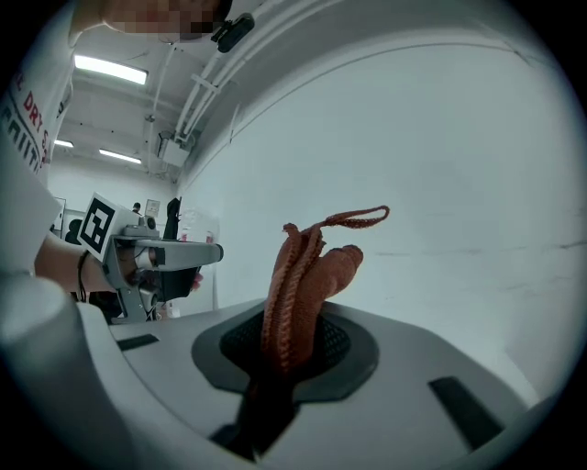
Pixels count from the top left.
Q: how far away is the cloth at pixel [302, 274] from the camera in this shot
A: 8.1 cm.
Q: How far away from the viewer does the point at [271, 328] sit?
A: 6.5 cm.
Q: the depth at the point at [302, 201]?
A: 59.0 cm.
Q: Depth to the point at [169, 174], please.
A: 355.7 cm.
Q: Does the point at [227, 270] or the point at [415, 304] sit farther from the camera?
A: The point at [227, 270].
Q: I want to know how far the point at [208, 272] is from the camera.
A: 101.8 cm.
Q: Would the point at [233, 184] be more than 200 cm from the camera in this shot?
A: No.
